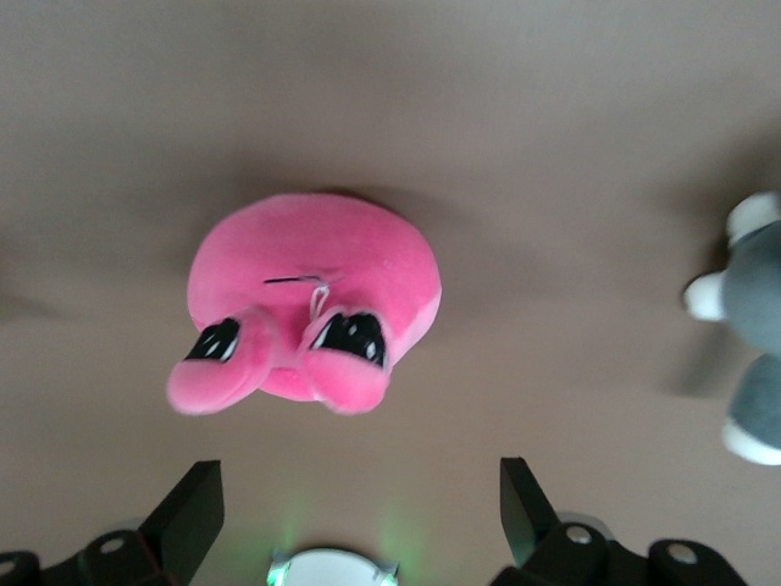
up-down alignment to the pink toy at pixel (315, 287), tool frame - up by 2.0 inches
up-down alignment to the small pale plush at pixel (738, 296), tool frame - up by 1.4 inches
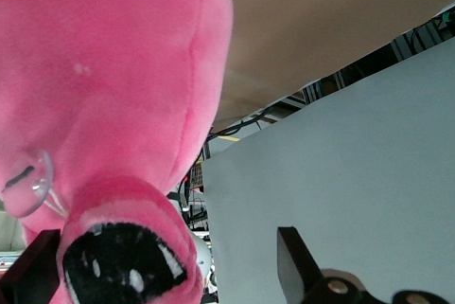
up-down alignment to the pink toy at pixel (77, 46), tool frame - up by 3.3 inches
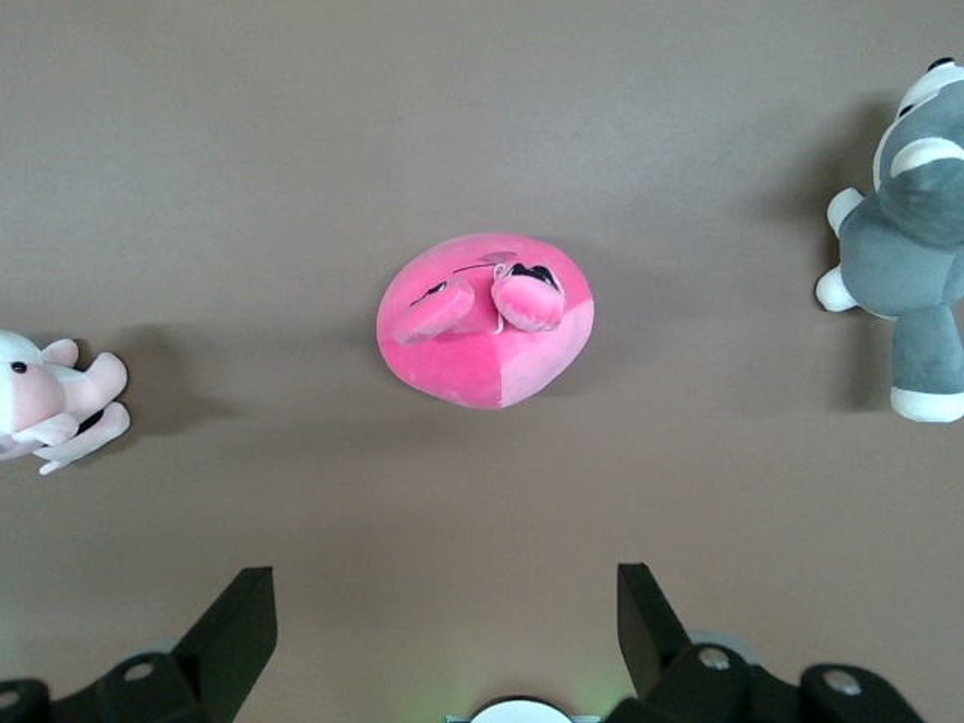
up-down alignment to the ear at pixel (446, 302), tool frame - up by 2.9 inches
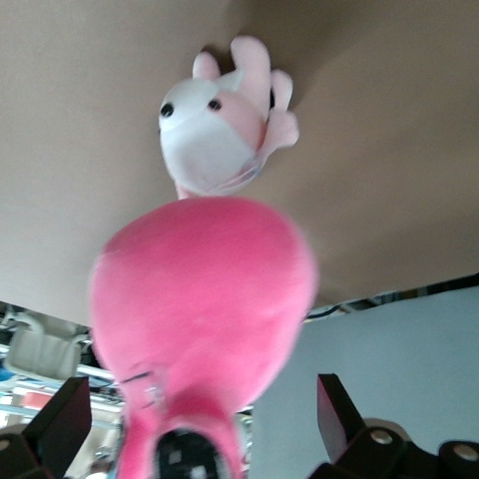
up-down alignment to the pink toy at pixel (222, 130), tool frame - up by 5.3 inches
